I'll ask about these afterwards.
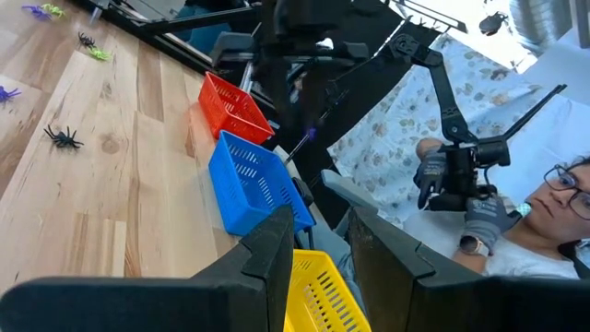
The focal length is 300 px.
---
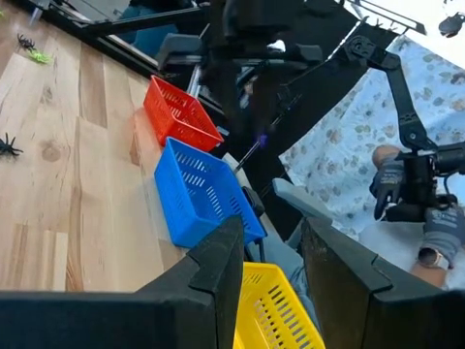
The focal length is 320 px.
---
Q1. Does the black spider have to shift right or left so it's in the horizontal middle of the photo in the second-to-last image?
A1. Right.

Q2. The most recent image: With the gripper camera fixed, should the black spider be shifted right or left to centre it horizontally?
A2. Right.

